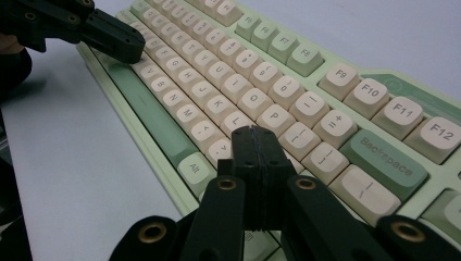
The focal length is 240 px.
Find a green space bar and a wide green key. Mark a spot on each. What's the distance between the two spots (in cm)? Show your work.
Green space bar: at (176, 145), depth ≈ 14.7 cm
Wide green key: at (400, 174), depth ≈ 11.0 cm
Gap across the image ≈ 11.4 cm
Depth gap = 14.7 - 11.0 = 3.7 cm
Distance = √(gap across the image² + depth gap²) = √(11.4² + 3.7²) = 12.0 cm
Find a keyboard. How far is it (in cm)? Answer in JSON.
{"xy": [227, 73], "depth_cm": 16.8}
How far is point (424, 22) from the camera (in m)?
0.203
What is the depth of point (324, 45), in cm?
20.9
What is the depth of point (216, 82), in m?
0.168
